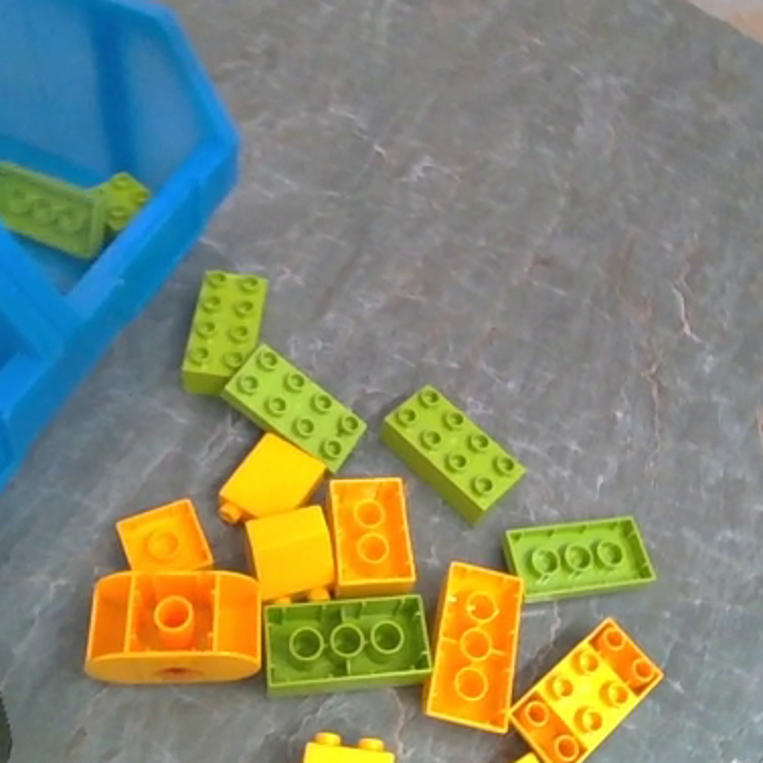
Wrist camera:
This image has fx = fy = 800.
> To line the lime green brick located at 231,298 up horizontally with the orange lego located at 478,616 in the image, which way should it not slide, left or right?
left
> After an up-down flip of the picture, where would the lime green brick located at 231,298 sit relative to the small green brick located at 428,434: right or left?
left
